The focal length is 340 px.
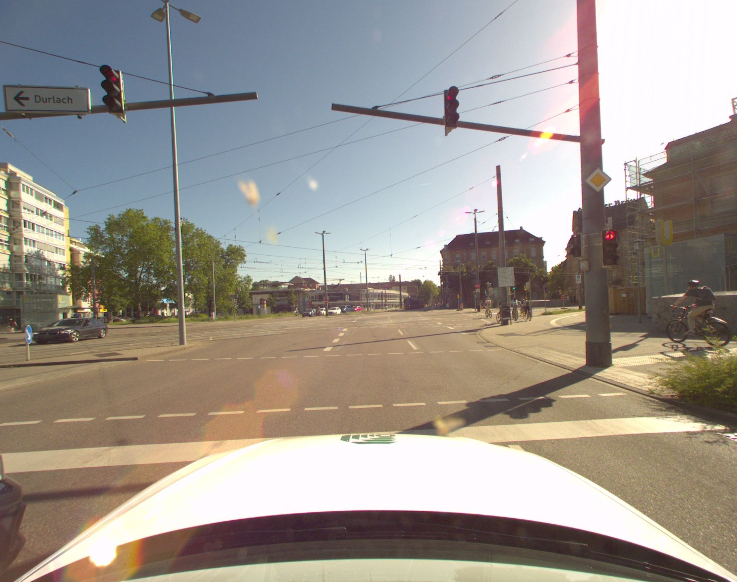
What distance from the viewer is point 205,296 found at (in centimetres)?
7433

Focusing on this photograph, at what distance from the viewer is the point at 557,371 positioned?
7669 mm

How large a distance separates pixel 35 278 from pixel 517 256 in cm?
9093

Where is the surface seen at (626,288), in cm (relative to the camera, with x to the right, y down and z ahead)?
(1921, -18, 2534)

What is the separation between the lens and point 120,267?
56.3 meters

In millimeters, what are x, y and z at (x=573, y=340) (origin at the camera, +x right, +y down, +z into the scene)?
(7524, 1806, 12362)

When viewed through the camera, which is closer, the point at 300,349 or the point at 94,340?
the point at 300,349

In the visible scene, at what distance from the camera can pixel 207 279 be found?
65.3 m

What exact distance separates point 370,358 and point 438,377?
3.38 m

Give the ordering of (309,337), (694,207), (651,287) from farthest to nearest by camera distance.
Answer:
(694,207), (651,287), (309,337)

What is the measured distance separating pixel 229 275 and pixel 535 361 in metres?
71.5

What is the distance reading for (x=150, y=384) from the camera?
7014 mm

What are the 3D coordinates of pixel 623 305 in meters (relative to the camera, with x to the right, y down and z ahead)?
(19.19, 1.13, 25.54)

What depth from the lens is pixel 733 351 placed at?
4.90 m

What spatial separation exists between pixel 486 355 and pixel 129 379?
9.35 m

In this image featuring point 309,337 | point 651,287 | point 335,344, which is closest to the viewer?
point 335,344

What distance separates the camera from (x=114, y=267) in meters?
54.7

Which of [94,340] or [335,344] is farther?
[94,340]

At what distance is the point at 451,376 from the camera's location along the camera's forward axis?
23.8 ft

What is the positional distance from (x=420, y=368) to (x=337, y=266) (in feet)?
86.9

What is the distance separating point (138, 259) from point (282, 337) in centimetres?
4928

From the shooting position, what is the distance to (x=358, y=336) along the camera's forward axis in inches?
678

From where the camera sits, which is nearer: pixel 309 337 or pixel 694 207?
pixel 309 337
